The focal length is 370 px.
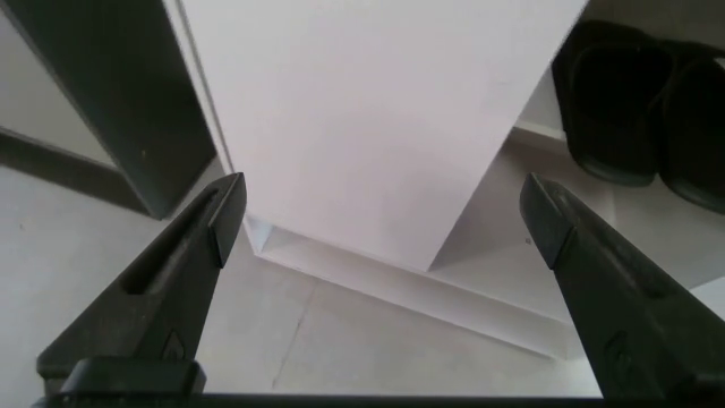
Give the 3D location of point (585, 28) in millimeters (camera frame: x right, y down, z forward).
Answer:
(220, -171, 359)

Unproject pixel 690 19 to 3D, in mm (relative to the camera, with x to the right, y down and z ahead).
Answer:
(305, -170, 340)

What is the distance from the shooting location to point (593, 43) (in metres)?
0.342

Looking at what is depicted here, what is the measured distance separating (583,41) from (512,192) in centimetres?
24.5

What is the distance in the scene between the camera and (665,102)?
1.062ft

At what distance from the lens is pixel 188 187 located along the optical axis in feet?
2.363

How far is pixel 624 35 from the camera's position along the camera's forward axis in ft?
1.140

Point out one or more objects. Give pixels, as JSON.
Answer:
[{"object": "black slippers", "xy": [634, 102]}]

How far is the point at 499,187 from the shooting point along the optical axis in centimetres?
55.3

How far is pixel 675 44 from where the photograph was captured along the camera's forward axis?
0.339 metres

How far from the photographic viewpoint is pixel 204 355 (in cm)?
54.1

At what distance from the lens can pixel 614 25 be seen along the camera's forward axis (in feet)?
1.169
